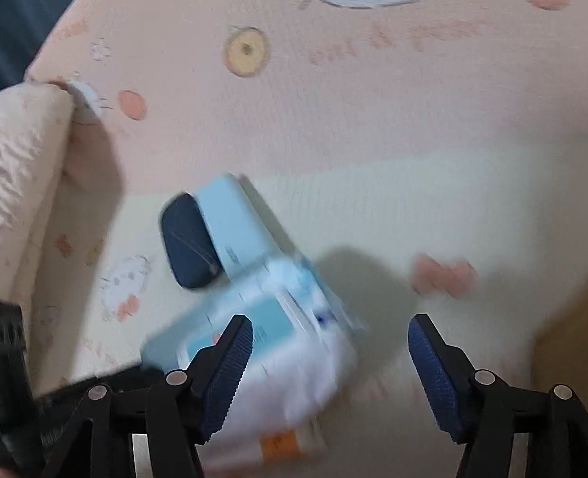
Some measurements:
From the viewpoint of this photo, the point at (438,305) is 0.20 metres away.
From the viewpoint of this photo, the point at (394,459) is 0.15 metres away.
Looking at the point at (517,160) and the point at (501,458), what sits nearer the lens is the point at (501,458).
Checking the point at (410,363) against the point at (192,468), the one with less depth is the point at (192,468).
The camera is separated from the point at (436,179) by 0.25 metres.
Straight-line distance, the point at (501,458) to the point at (192,468): 0.07 metres.
The Euclidean distance from the point at (438,305) to the point at (517,160) measures 0.17 metres.
